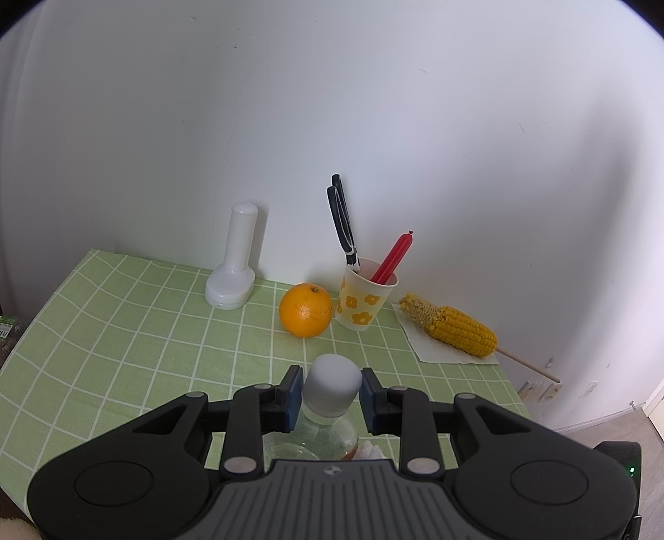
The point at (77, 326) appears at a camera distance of 22.7 cm.
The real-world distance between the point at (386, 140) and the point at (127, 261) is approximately 37.1 cm.
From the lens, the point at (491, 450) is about 6.0 cm away.
